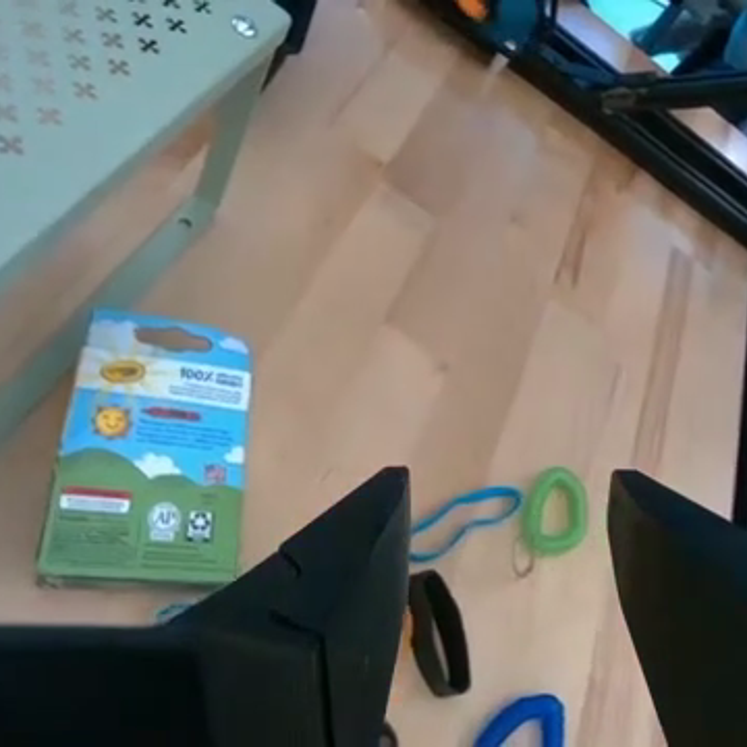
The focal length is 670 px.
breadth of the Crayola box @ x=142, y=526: 7.1 cm.
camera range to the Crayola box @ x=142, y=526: 26.3 cm.
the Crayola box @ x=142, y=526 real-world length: 11.5 cm.
